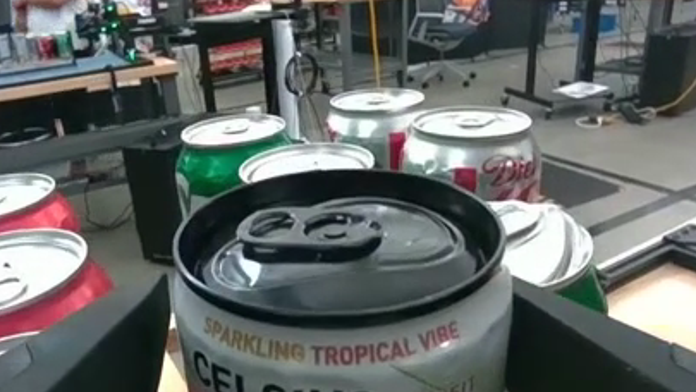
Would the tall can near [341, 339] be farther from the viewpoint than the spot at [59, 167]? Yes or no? no
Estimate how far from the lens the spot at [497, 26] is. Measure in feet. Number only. 17.0
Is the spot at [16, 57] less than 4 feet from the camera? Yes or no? no
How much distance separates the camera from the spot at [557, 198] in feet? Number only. 9.4
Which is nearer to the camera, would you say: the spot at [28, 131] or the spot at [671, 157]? spot at [28, 131]
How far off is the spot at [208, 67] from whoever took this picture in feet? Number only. 10.6
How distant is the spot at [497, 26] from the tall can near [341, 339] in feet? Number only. 18.0
